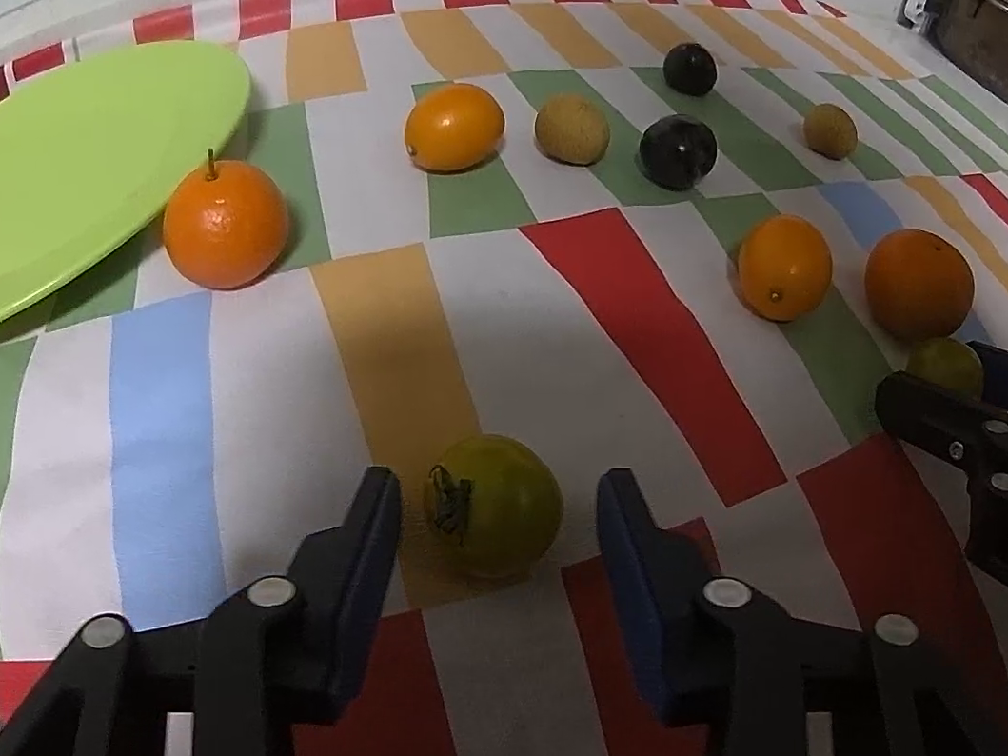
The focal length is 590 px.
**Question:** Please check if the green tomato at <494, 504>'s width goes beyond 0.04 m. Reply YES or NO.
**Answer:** NO

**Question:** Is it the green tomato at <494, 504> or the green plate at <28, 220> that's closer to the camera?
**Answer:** green tomato

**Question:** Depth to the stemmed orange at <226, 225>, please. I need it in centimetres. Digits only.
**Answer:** 15.2

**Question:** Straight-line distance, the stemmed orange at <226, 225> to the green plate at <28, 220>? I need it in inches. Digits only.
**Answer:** 5.0

